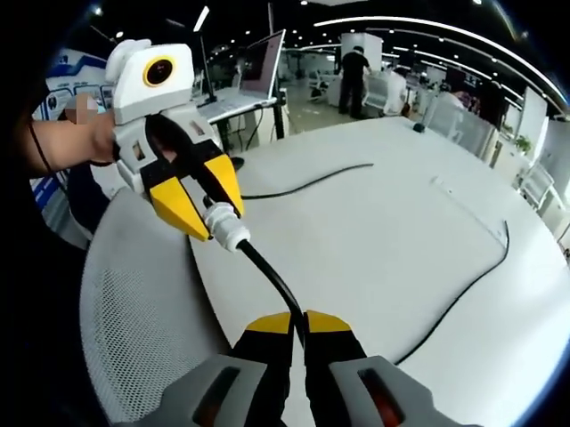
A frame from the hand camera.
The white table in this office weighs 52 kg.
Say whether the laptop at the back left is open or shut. open
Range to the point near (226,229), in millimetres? 105 millimetres
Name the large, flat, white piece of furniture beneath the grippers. a table
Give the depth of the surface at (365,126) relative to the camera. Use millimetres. 694 millimetres
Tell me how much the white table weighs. 52 kg
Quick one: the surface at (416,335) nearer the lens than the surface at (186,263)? Yes
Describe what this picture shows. In an office, two grippers with yellow-tipped fingers hold a black cable with a white fitting over a white table, with more cables lying on it and people in the background.
